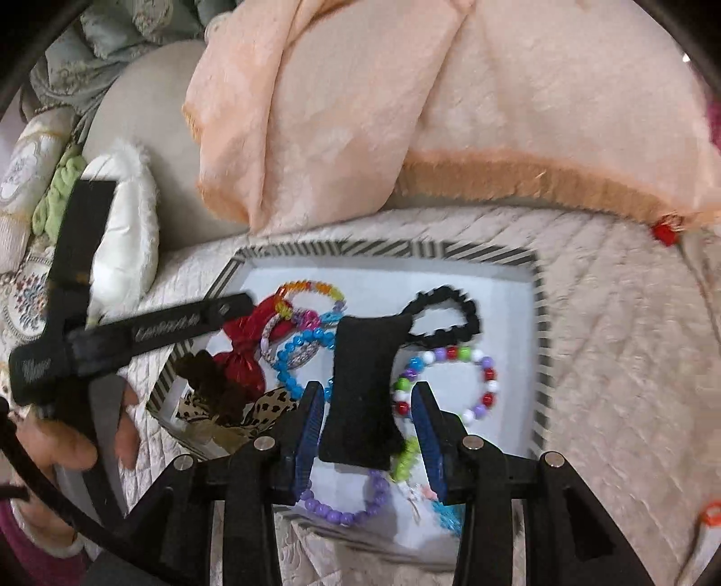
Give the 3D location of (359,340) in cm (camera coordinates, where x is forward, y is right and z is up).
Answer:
(19.0, -0.2, -1.4)

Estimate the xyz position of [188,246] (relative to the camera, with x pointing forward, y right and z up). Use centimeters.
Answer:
(53.1, -39.9, 16.7)

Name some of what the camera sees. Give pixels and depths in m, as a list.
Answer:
- pouch (365, 388): 0.165 m

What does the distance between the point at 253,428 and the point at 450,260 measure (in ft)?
0.694

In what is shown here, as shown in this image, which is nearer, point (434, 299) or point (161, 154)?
point (434, 299)

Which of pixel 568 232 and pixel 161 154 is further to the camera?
pixel 161 154

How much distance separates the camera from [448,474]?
2.69 inches

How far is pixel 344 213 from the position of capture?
332mm

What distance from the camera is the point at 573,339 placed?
17.2 centimetres

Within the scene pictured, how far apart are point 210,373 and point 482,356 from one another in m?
0.210

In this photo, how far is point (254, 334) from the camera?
0.242 meters

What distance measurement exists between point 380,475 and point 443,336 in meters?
0.106

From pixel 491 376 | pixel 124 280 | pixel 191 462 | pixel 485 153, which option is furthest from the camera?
pixel 124 280

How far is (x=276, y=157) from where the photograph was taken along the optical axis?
312 mm

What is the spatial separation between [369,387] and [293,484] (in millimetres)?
102

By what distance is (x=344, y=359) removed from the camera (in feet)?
0.606

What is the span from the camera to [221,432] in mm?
185

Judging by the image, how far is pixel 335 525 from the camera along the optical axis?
140 millimetres
